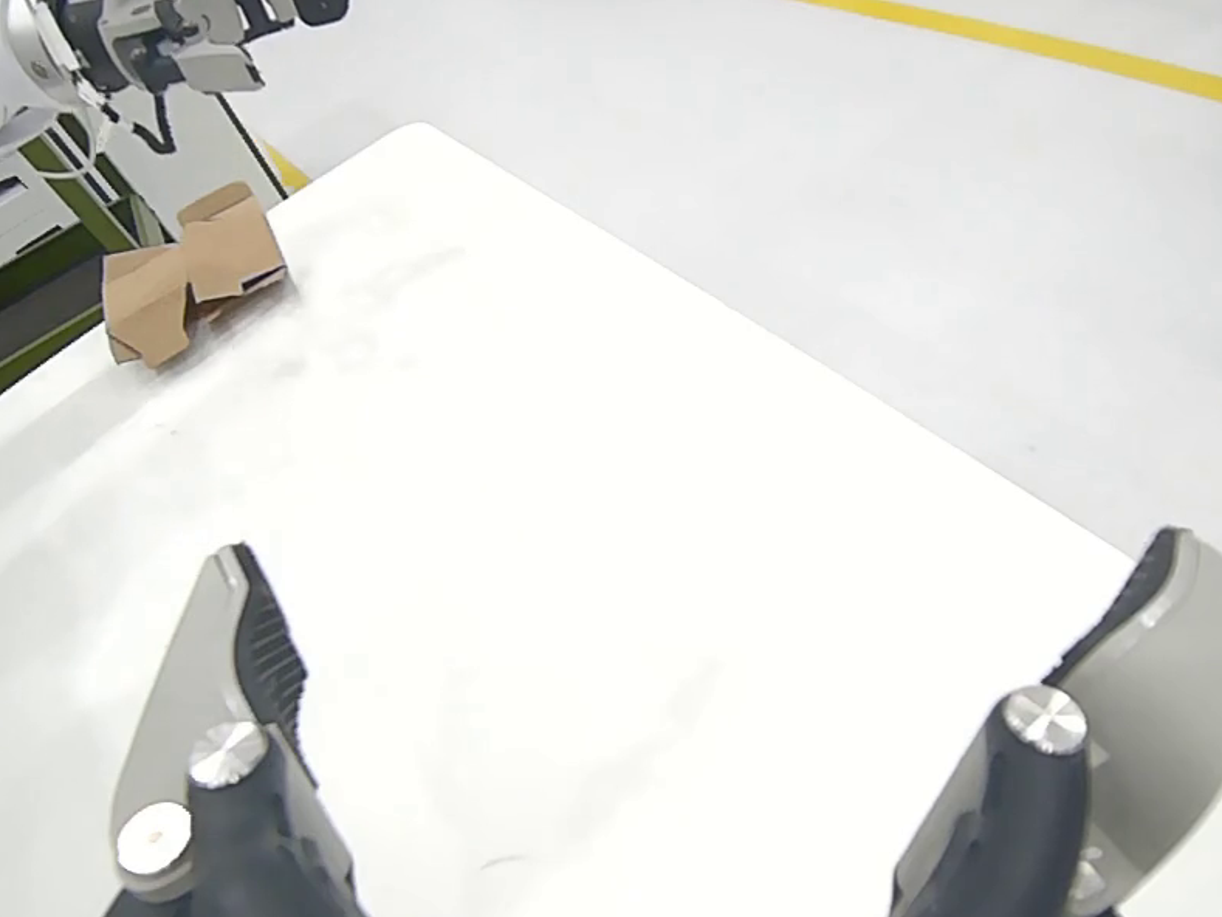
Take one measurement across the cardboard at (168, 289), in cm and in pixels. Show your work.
True size ≈ 15.3 cm
Edges: (107, 327), (269, 227)
Apparent size = √((269 - 107)² + (327 - 227)²) = 190 px
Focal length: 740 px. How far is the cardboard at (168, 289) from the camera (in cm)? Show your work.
Distance from the camera = focal length · true size / apparent size = 740 · 15.3 / 190 = 59.6 cm
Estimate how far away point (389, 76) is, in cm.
232.5
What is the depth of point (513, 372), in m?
0.495
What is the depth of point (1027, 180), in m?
1.444
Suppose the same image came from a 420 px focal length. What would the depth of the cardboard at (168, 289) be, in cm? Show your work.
Distance from the camera = focal length · true size / apparent size = 420 · 15.3 / 190 = 33.8 cm
